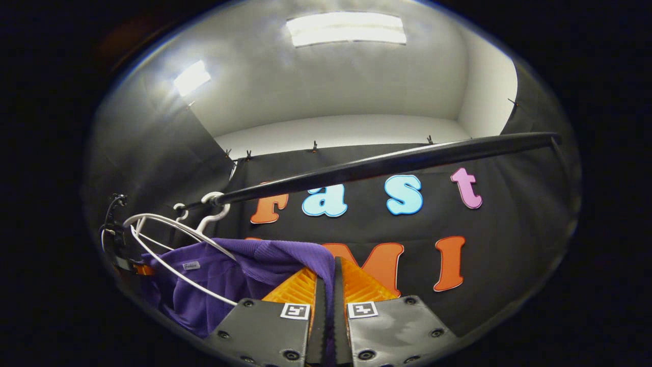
what depth is the spot at (309, 79) at
Use meters. No need to be exact. Answer: ~1.44 meters
distance camera the spot at (394, 178)
Use meters. No need to be exact. Answer: ~0.81 meters
How far is the spot at (361, 157) from where the picture was taken (meters)? No need to be exact. Answer: ~0.93 meters
From the camera, how far is the spot at (266, 220) (meters)? No need to be exact. Answer: ~0.80 meters
How far does the camera sit from the spot at (391, 129) (meters)? No need to be exact. Answer: ~1.58 meters
how far away is the spot at (336, 189) from the camera in this shot
Use meters. No need to be exact. Answer: ~0.84 meters
At what distance from the camera does the spot at (440, 252) appear (meters)? No need to be exact. Answer: ~0.54 meters
